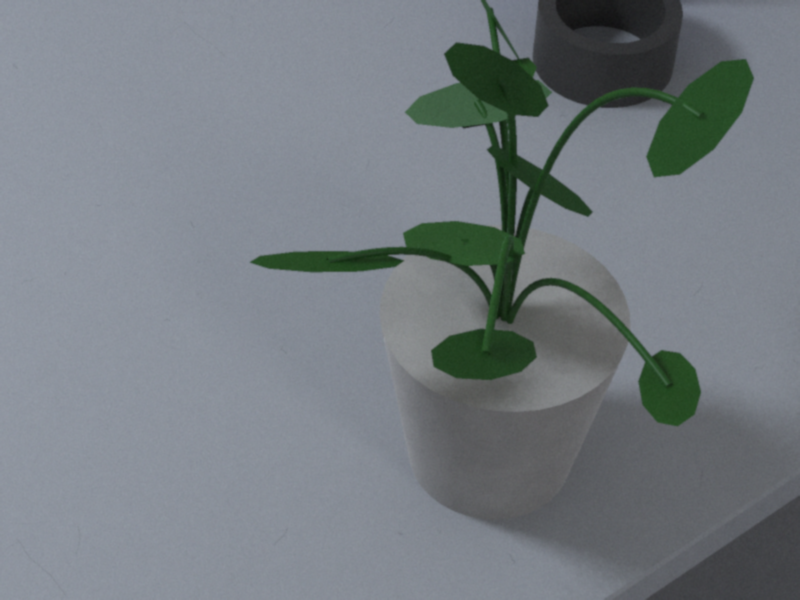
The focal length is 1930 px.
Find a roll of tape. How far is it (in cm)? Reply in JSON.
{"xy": [605, 63], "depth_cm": 130.2}
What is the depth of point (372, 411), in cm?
114.2
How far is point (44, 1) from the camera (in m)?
1.388
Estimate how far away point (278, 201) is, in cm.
125.8
